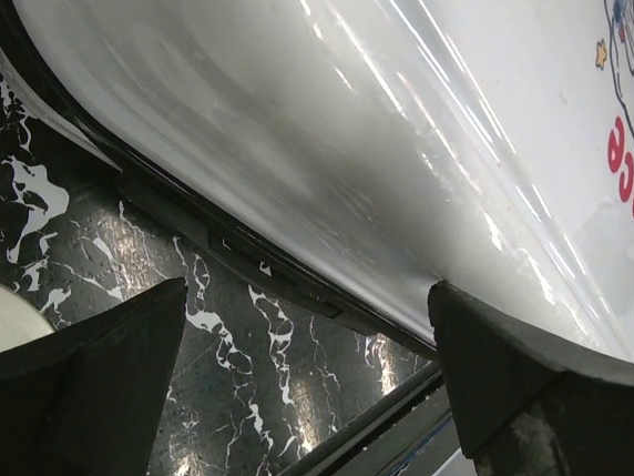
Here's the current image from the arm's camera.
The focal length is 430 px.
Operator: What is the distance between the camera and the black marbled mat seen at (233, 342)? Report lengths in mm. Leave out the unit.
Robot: 344
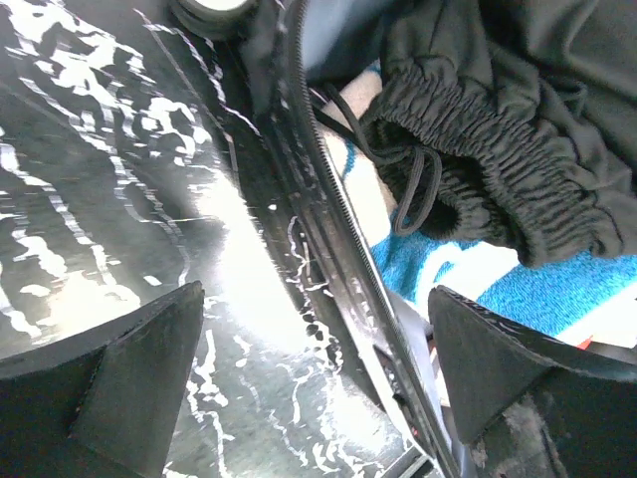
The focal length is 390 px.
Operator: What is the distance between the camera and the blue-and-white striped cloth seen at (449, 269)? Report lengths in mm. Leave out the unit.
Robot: 233
